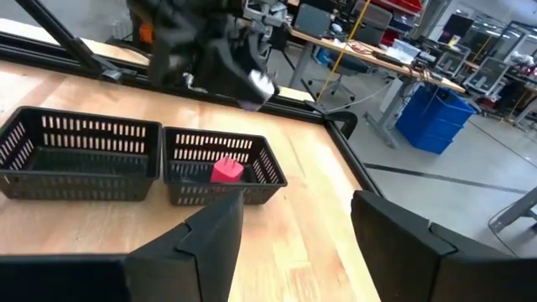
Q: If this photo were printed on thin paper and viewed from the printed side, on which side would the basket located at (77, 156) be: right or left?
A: left
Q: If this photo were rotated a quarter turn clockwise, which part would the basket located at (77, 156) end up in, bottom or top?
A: top
